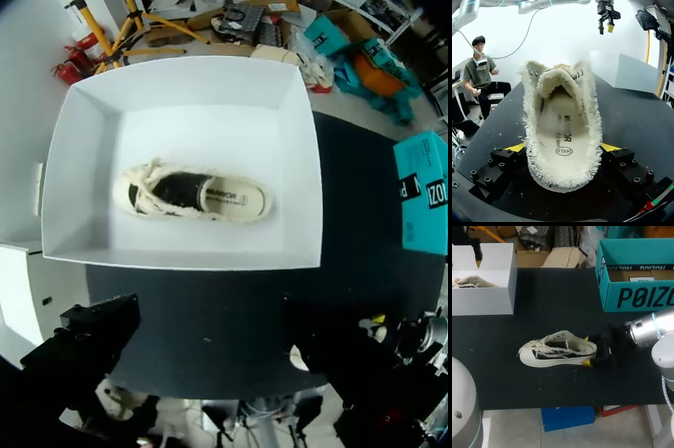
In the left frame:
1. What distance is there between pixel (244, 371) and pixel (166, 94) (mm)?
588 mm
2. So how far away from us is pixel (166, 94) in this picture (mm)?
298 mm
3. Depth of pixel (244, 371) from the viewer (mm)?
344 mm
